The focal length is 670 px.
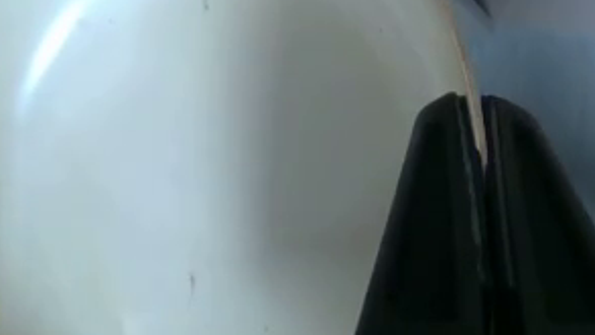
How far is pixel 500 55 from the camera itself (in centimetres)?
92.8

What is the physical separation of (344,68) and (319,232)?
0.042 metres

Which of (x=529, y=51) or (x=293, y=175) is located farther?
(x=529, y=51)

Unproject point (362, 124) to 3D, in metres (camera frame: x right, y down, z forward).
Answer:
(0.017, -0.011, 0.165)

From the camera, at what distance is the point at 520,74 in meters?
0.913

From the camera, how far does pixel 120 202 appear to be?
0.633 ft

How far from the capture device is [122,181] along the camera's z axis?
0.193 meters

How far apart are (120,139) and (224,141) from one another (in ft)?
0.098

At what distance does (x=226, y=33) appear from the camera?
0.181m

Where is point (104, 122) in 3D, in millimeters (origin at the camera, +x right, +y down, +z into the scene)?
(-51, -13, 195)

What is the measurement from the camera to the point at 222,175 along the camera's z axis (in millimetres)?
184

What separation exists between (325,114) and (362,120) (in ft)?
0.034

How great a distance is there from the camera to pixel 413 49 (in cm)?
15.2

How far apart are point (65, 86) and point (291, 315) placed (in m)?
0.089

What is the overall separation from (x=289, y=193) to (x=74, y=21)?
7.7 centimetres

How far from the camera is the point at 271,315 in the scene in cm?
17.8

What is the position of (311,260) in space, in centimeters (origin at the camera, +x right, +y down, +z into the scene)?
(0.4, 2.4, 17.3)

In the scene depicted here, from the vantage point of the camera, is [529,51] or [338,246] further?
[529,51]

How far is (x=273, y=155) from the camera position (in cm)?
17.8

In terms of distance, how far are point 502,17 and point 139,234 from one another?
76.0 centimetres
